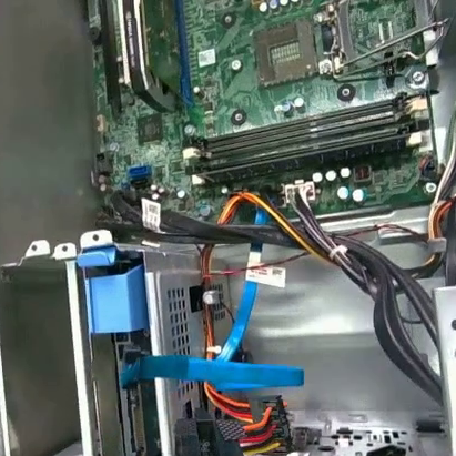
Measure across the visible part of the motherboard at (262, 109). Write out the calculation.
Physical size ≈ 24.6 cm
Opposite edges: (98, 109), (429, 109)
Size in the image = 429 - 98 = 331 px
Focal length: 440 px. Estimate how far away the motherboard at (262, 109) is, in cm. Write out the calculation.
Depth = focal length * physical size / size in the image = 440 * 24.6 / 331 = 32.7 cm
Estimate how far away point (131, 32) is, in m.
0.281
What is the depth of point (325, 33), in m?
0.301
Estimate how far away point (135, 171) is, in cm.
34.7
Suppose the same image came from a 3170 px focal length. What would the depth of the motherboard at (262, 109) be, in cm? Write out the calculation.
Depth = focal length * physical size / size in the image = 3170 * 24.6 / 331 = 235.6 cm
